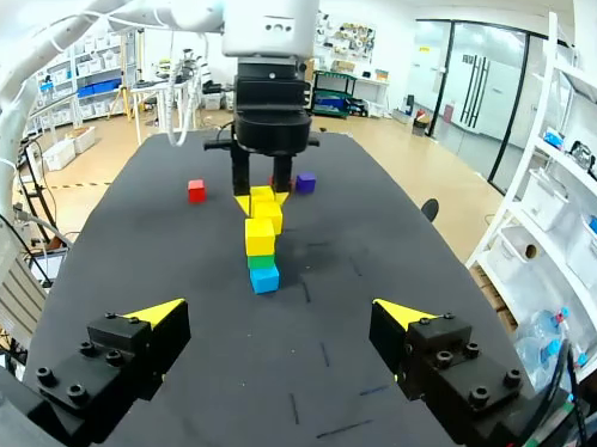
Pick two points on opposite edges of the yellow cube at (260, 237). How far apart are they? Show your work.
True span ≈ 4.0 cm
Edges: (260, 219), (260, 255)
Span in the image = 255 − 219 = 36 px
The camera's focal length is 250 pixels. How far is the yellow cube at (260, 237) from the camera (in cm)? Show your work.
Depth = focal length × true span ÷ span in the image = 250 × 4.0 ÷ 36 = 27.8 cm
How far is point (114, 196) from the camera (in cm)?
43.6
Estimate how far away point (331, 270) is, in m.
0.350
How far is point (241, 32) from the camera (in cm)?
18.3
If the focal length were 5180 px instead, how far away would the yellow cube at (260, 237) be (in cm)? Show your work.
Depth = focal length × true span ÷ span in the image = 5180 × 4.0 ÷ 36 = 575.6 cm
